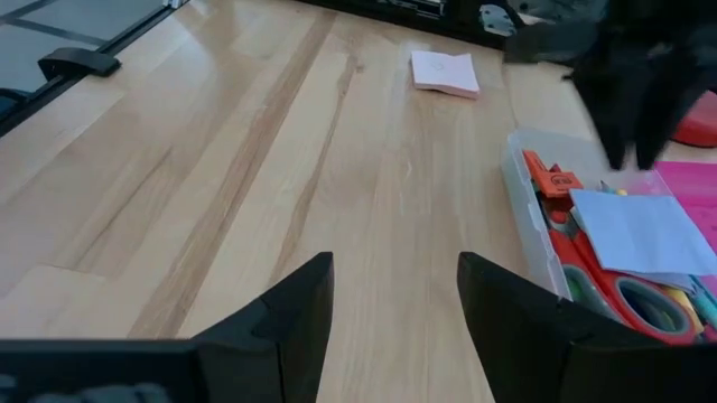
Range to point (x=30, y=286)?
1) 0.197 m
2) 0.105 m
1

Depth estimate for point (x=577, y=131), please.
1) 0.679 m
2) 0.410 m
2

What distance is point (x=623, y=224) from the camera at?
1) 0.262 m
2) 0.472 m
3) 0.145 m
4) 0.852 m
1

